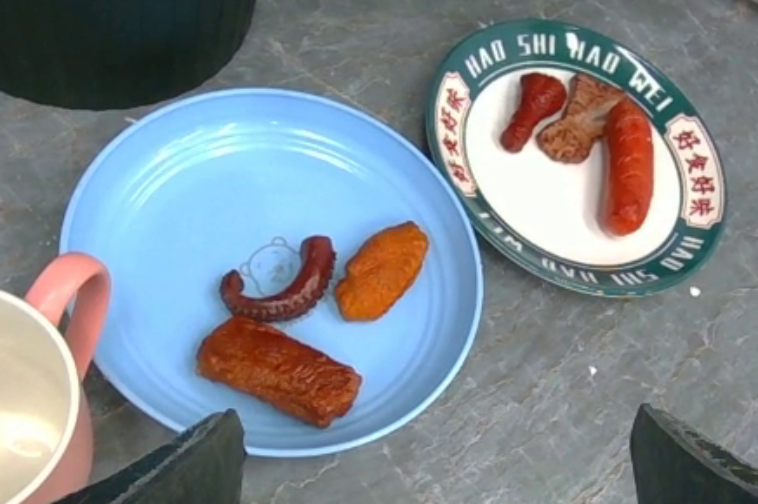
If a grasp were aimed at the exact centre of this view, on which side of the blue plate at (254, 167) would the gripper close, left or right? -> Right.
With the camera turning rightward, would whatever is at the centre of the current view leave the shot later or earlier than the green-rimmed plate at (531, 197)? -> Earlier.
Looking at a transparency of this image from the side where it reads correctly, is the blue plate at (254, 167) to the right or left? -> Left.
